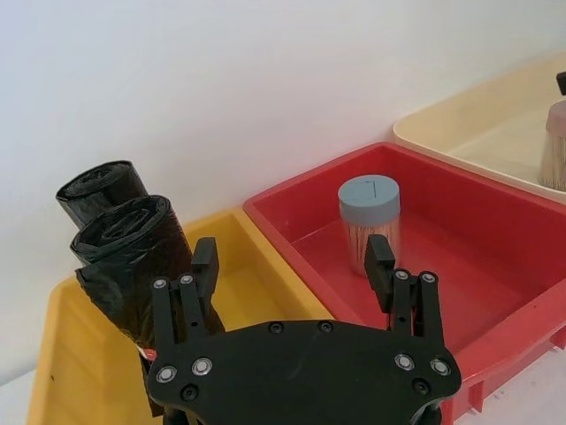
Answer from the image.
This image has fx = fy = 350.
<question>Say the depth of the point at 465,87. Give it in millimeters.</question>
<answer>approx. 471 millimetres</answer>
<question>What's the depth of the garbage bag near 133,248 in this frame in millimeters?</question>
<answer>approx. 155 millimetres</answer>
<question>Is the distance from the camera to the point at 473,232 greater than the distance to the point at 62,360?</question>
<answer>yes</answer>
